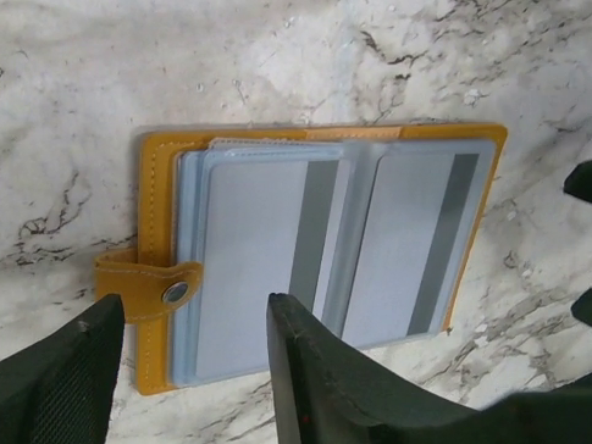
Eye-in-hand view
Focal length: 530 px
Which has more distance from the camera: the surface at x=134, y=339 or the surface at x=230, y=18?
Answer: The surface at x=134, y=339
Which has more distance from the camera: the surface at x=577, y=125 or the surface at x=259, y=259?
Answer: The surface at x=577, y=125
Which has more distance from the camera: the surface at x=15, y=140 or the surface at x=537, y=190?
Answer: The surface at x=537, y=190
Camera distance of the surface at x=114, y=266 in cm?
Answer: 17 centimetres
need distance the surface at x=230, y=18 to the surface at x=15, y=140
In cm, please.
Answer: 7 centimetres
